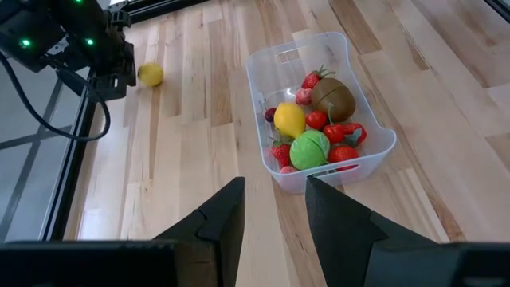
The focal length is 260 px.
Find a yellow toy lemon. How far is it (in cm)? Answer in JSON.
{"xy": [149, 71], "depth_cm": 47.0}
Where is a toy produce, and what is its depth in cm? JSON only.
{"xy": [311, 144], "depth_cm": 30.3}
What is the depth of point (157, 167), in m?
0.398
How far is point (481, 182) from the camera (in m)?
0.289
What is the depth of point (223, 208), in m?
0.075
